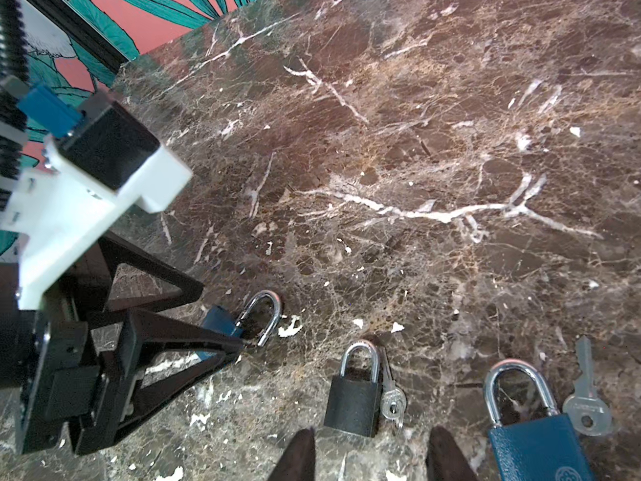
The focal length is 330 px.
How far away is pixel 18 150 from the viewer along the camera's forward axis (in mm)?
160

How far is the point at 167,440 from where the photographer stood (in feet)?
0.89

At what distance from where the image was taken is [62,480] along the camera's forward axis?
0.32 m

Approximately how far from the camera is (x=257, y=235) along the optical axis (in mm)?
313

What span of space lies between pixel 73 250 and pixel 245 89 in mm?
327

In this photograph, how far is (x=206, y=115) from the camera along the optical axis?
1.517 feet

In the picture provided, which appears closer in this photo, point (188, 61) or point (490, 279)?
point (490, 279)

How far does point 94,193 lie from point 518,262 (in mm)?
221

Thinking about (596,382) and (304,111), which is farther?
(304,111)

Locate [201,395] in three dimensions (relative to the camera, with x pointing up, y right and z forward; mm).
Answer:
(-115, -91, 270)

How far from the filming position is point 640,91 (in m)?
0.18

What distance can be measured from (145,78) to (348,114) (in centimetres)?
48.2

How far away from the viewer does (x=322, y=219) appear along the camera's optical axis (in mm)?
278

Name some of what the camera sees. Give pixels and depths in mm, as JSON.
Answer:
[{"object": "small black padlock", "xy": [352, 403], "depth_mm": 189}, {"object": "loose key", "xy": [586, 405], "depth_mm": 136}, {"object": "bigger blue padlock", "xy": [544, 466], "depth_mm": 128}]

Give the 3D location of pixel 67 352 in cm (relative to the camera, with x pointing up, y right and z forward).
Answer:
(-4.5, -10.5, 15.4)

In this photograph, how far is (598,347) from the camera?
143 mm

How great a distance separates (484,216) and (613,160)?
0.256 feet

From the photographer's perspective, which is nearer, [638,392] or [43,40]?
[638,392]
